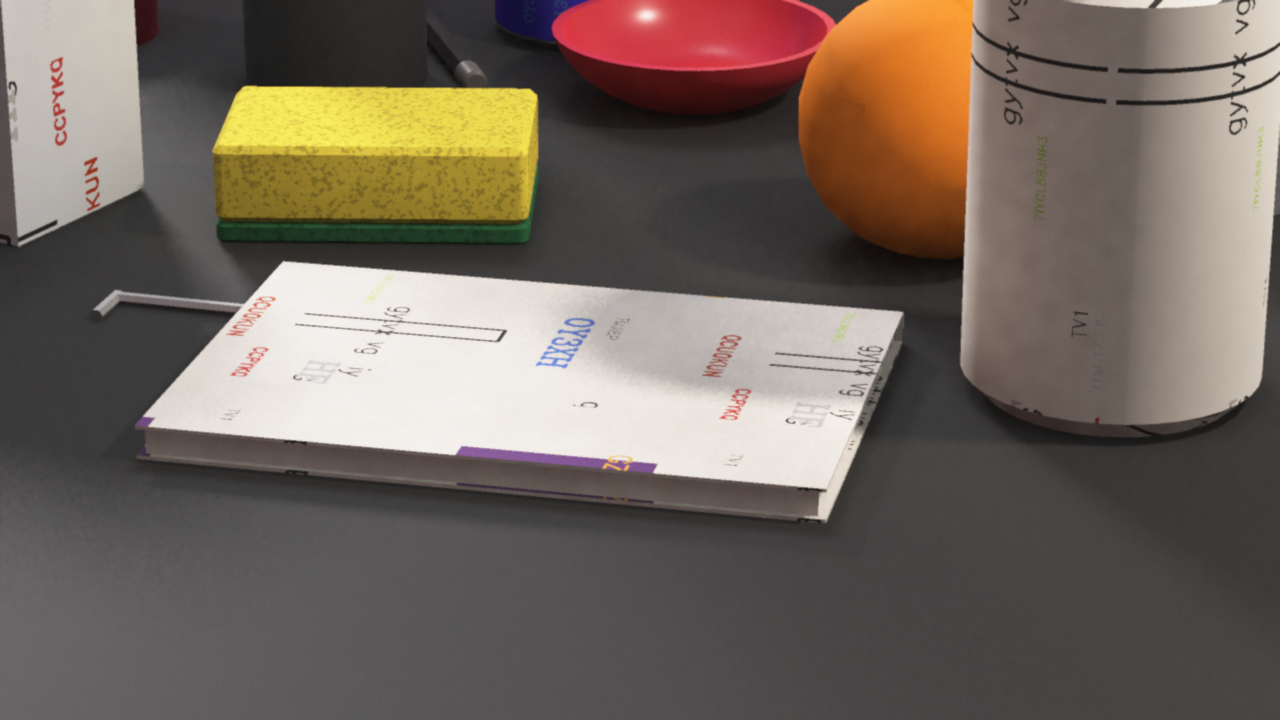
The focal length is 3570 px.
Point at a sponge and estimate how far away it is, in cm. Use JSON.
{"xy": [377, 166], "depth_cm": 102.3}
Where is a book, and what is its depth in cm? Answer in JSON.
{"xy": [535, 390], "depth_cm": 90.8}
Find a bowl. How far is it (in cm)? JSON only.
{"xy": [692, 45], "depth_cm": 118.8}
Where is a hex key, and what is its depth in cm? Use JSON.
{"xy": [163, 304], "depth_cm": 98.4}
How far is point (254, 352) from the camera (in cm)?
93.1
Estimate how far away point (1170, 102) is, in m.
0.863
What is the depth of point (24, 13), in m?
1.011
